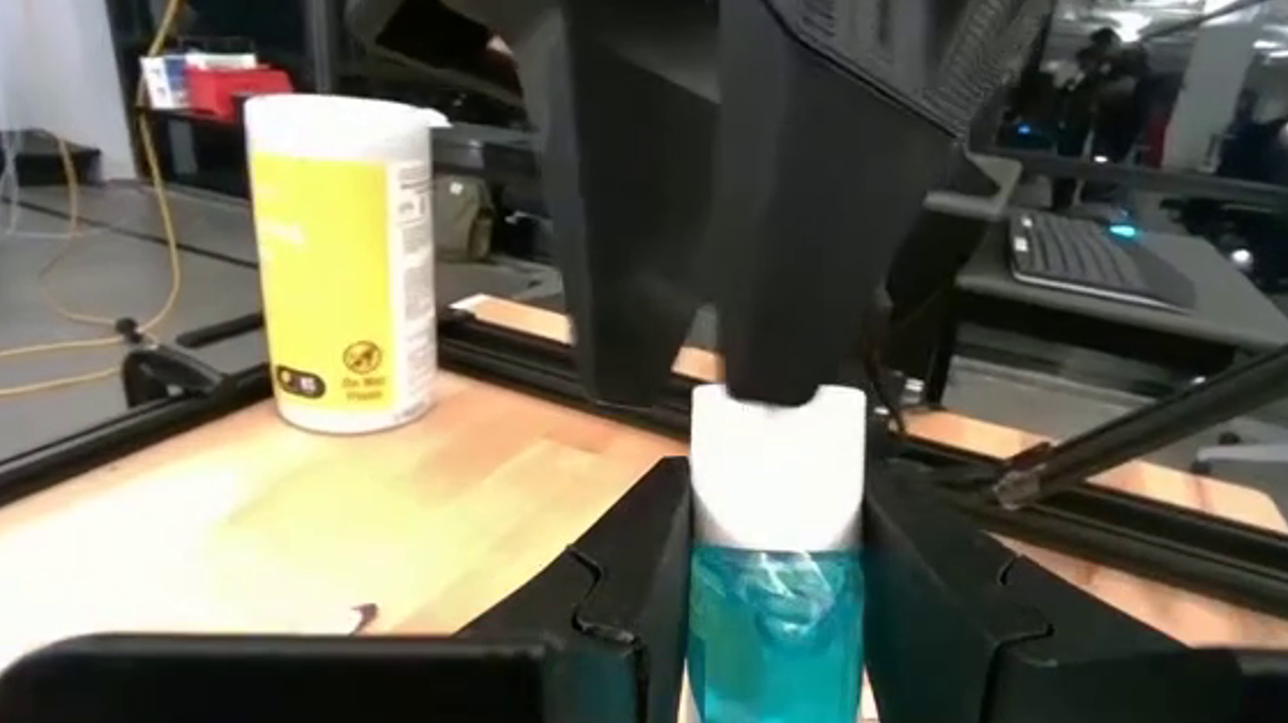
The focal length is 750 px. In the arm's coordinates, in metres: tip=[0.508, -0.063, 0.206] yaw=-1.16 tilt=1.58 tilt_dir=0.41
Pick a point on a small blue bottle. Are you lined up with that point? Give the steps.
Small blue bottle: at (775, 618)
Going straight down, the gripper lands: below the image
Offset right in the image ≈ 0.001 m
Offset up in the image ≈ -0.021 m, ignoring height (the point only appears above the landing spot because of the viewpoint)
Image right, in the arm's axes = (cos(yaw), sin(yaw)) = (cos(-1.16), sin(-1.16)) = (0.399, -0.917)
Image up, in the arm's axes = (-sin(yaw), cos(yaw)) = (0.917, 0.399)
Move = offset right · image right + offset up · image up = 0.001 · (0.399, -0.917) + (-0.021) · (0.917, 0.399) = (-0.019, -0.009) m
Target = tip + move = (0.508, -0.063) + (-0.019, -0.009) = (0.489, -0.072) m
Distance to move = √((-0.019)² + (-0.009)²) = 0.021 m
Lined up (within 0.02 m)? 0.021 ≥ 0.02, so no
